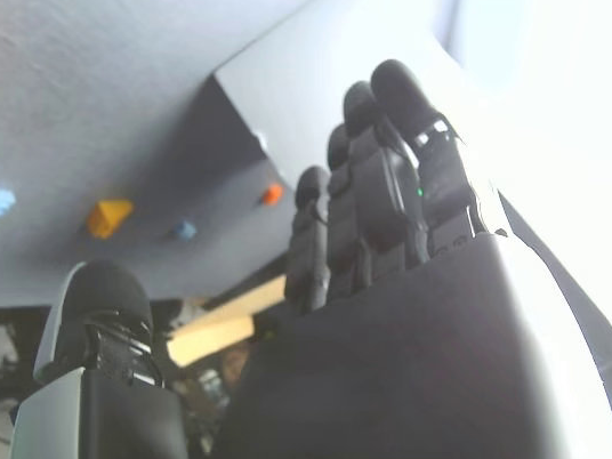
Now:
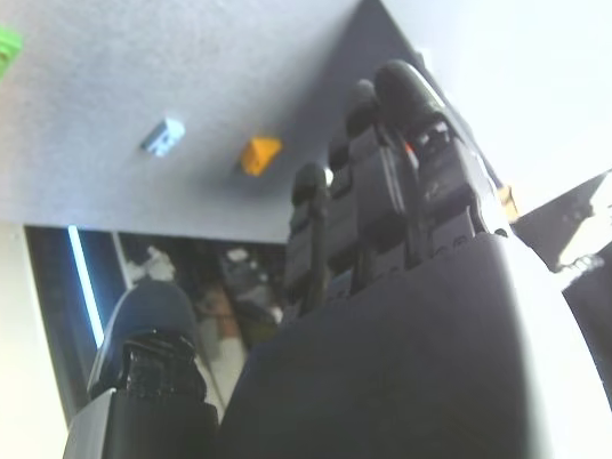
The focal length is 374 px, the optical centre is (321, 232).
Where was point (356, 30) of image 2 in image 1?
[201, 107]
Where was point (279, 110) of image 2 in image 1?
[127, 175]
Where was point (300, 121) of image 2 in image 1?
[152, 184]
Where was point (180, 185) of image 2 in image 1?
[12, 254]
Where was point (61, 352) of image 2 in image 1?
out of view
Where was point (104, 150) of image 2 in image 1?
out of view
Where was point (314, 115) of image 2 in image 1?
[167, 178]
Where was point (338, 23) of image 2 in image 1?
[182, 101]
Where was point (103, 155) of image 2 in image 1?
out of view
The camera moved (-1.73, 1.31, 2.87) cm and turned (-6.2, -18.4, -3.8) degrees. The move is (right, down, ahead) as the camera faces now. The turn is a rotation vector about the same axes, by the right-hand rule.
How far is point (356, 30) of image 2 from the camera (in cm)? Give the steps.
Match in image 1: (201, 107)
Lens distortion: small
With the camera's turn undone = (201, 107) rotated by (6.2, 18.4, 3.8) degrees = (332, 63)
Shift in y = 63 - 30 = 33 px
Pixels from centre = 63 - 232 = -169 px
Depth = (focal length * move down - pixels from centre * move ahead) / shift = (374 * 1.31 - (-169) * 2.87) / 33 = (489.94 - (-485.03)) / 33 = 974.97 / 33 = 29.5 cm
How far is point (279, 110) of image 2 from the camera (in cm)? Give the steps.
Match in image 1: (127, 175)
Lens distortion: small
With the camera's turn undone = (127, 175) rotated by (6.2, 18.4, 3.8) degrees = (264, 132)
Shift in y = 132 - 110 = 22 px
Pixels from centre = 132 - 232 = -100 px
Depth = (focal length * move down - pixels from centre * move ahead) / shift = (374 * 1.31 - (-100) * 2.87) / 22 = (489.94 - (-287)) / 22 = 776.94 / 22 = 35.3 cm
